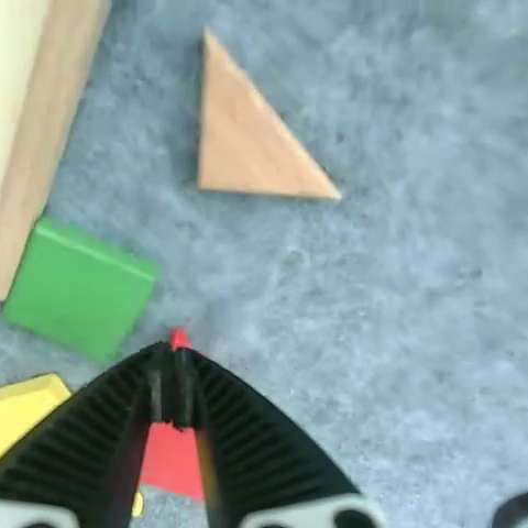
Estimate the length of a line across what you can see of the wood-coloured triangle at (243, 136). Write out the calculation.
True span ≈ 2.2 cm
Edges: (197, 174), (275, 111)
Span in the image = √((275 - 197)² + (174 - 111)²) = 100 px
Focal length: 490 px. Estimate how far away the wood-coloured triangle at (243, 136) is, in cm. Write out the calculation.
Depth = focal length · true span / span in the image = 490 · 2.2 / 100 = 10.8 cm
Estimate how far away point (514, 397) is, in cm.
15.8
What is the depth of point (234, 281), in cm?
14.1
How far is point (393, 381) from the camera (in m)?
0.16
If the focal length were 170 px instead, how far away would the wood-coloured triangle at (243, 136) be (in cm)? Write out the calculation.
Depth = focal length · true span / span in the image = 170 · 2.2 / 100 = 3.7 cm
